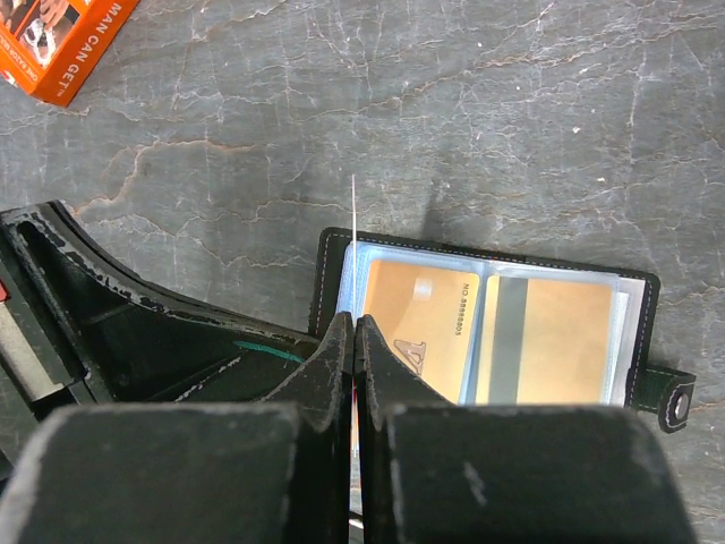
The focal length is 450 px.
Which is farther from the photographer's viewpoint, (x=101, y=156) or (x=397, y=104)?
(x=101, y=156)

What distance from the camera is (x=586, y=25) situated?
20.5 centimetres

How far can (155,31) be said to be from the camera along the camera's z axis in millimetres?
269

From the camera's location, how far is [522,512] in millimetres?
29

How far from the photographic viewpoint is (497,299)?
21.1cm

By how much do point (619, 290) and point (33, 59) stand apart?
13.76 inches

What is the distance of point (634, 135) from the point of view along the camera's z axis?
7.89 inches

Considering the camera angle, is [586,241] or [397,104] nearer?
[586,241]

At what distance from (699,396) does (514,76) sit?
0.556 ft

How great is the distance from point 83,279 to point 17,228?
22mm

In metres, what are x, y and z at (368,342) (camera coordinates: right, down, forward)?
(0.002, 0.018, 0.116)

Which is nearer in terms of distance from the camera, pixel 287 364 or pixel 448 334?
pixel 287 364

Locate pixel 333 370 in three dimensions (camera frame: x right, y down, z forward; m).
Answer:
(-0.006, 0.021, 0.097)

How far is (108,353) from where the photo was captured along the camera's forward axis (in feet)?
0.47

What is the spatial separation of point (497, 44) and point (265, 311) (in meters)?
0.18

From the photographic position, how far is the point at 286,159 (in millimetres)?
247

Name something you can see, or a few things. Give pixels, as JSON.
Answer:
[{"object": "black card holder", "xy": [331, 285]}]

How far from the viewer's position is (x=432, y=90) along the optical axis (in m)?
0.23
